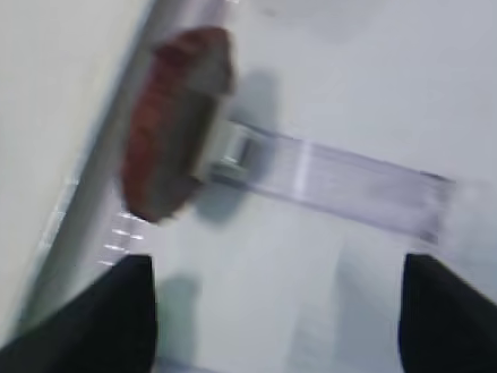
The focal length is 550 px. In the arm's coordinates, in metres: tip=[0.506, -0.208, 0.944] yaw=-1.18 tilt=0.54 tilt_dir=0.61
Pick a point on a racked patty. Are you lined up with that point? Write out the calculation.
Racked patty: at (176, 120)
Going straight down, the gripper lands at: (314, 273)
Error right in the picture ≈ -0.047 m
Error up in the picture ≈ 0.058 m
Picture right, in the arm's axes = (cos(yaw), sin(yaw)) = (cos(-1.18), sin(-1.18)) = (0.381, -0.925)
Picture up, in the arm's axes = (-sin(yaw), cos(yaw)) = (0.925, 0.381)
Move = error right · picture right + error up · picture up = -0.047 · (0.381, -0.925) + 0.058 · (0.925, 0.381) = (0.036, 0.066) m
New position = tip + move = (0.506, -0.208) + (0.036, 0.066) = (0.542, -0.142) m
Length of the move = √(0.036² + 0.066²) = 0.075 m
Lined up (within 0.02 m)? 0.075 ≥ 0.02, so no
